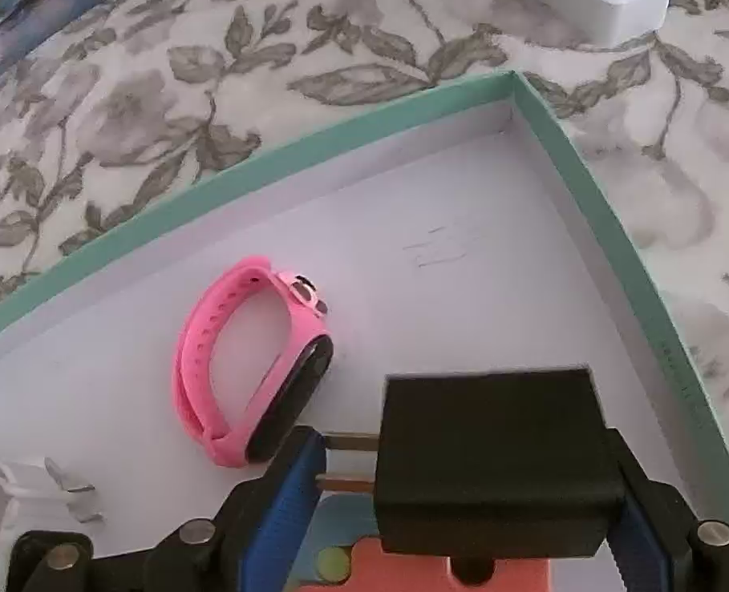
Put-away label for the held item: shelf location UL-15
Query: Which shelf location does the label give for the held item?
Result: UL-15
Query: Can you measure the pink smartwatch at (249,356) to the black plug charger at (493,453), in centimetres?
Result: ~10.2 cm
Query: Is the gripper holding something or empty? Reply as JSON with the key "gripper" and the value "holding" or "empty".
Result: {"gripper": "holding"}
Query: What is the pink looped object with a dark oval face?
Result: A smartwatch or fitness band
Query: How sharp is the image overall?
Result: Slightly soft and grainy
